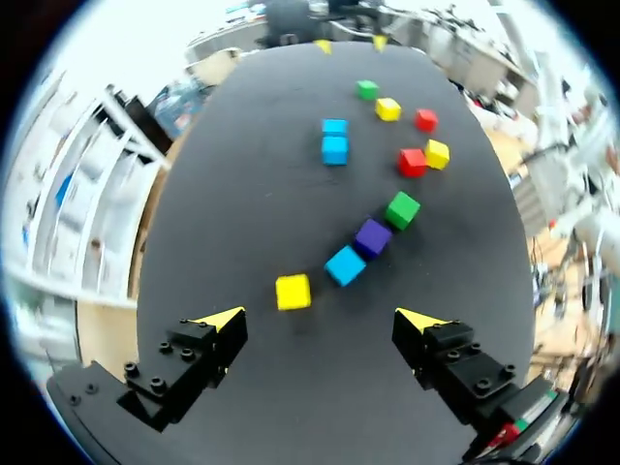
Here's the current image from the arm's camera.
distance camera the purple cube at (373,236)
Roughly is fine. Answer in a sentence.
The purple cube at (373,236) lies at roughly 21 cm from the camera.
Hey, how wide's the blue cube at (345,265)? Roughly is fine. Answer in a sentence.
For the blue cube at (345,265), the width is 4 cm.
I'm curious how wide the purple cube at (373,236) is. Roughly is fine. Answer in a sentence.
Measured across, the purple cube at (373,236) comes to 3 cm.
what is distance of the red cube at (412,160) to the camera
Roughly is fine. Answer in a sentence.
Measured from the camera, the red cube at (412,160) is 25 cm away.
